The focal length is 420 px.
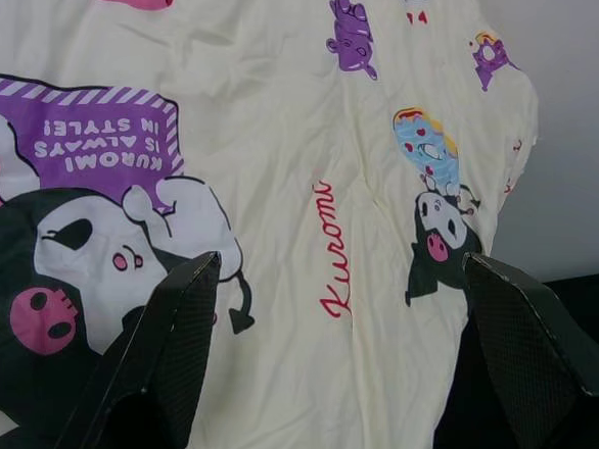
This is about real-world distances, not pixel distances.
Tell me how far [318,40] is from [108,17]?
0.786 ft

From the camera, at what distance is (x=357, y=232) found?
43.9 centimetres

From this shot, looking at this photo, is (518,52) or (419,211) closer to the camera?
(419,211)

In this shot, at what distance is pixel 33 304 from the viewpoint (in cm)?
23.1

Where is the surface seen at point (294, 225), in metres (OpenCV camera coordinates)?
(-0.004, 0.001, 0.374)

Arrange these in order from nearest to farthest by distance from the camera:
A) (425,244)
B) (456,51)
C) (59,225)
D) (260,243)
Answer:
1. (59,225)
2. (260,243)
3. (425,244)
4. (456,51)

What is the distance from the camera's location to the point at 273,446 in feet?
0.95

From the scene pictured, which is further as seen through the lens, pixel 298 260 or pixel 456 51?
pixel 456 51

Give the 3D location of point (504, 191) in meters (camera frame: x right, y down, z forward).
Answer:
(0.337, -0.054, 0.683)

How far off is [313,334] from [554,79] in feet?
2.65

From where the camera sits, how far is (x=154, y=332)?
3.02 inches

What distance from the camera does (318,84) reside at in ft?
1.50

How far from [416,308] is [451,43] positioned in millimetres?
513

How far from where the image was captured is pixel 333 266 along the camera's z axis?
1.289 feet

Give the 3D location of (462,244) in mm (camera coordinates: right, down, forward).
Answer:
(226, 28, 581)

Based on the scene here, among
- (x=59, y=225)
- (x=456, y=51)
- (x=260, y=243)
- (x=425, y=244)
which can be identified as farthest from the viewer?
(x=456, y=51)

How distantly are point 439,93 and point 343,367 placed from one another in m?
0.48

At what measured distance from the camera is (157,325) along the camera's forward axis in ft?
0.26

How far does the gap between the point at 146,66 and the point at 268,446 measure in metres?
0.29

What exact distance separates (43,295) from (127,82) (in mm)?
163

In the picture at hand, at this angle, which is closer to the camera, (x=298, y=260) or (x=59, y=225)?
(x=59, y=225)

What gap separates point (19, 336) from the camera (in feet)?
0.72

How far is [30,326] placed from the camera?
0.739 ft
